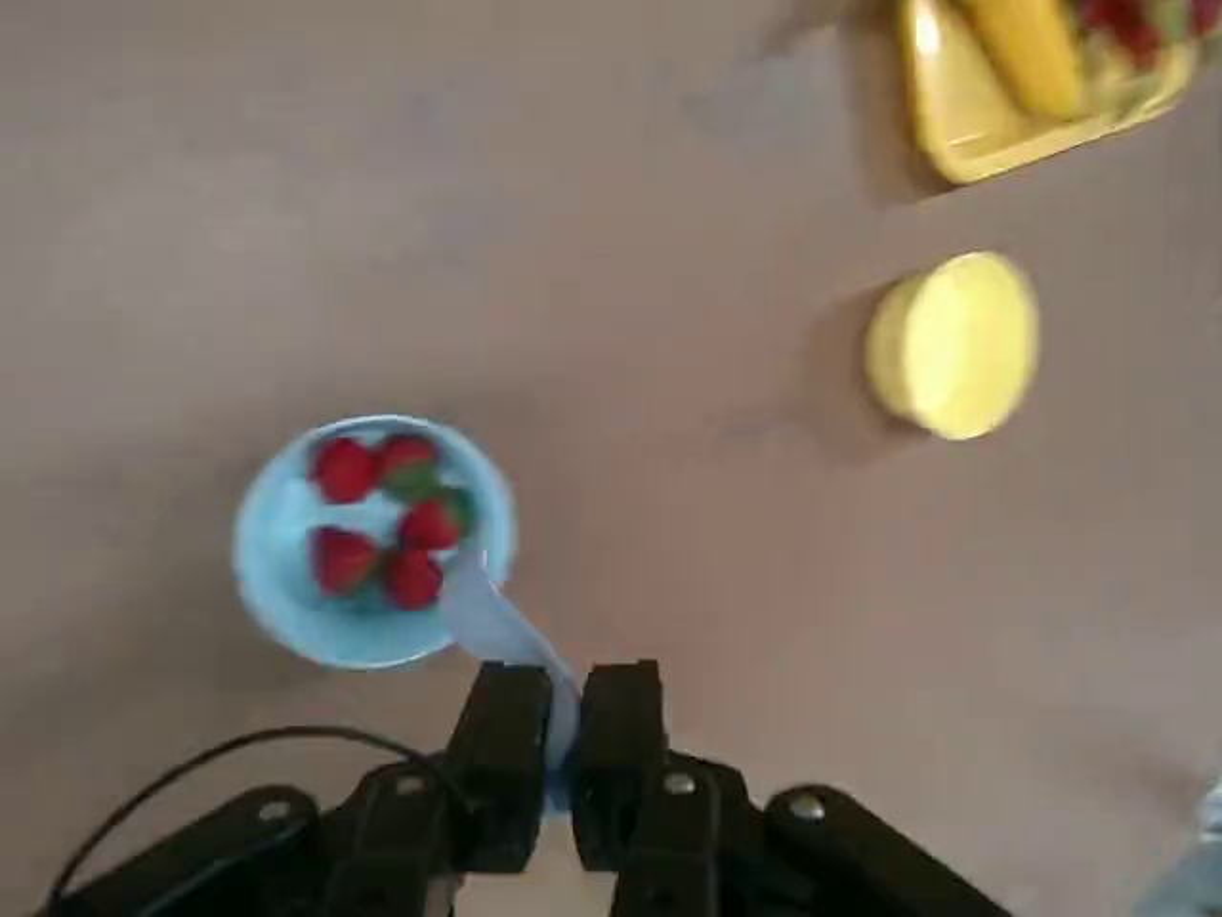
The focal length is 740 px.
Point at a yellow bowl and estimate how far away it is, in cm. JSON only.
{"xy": [951, 342], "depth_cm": 51.8}
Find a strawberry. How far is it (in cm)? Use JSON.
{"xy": [346, 469], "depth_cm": 33.6}
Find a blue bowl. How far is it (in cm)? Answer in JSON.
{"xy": [358, 631], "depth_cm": 35.8}
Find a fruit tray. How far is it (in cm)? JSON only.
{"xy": [974, 132], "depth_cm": 50.1}
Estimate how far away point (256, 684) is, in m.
0.368
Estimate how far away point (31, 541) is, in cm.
31.7
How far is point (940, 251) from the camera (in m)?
0.512
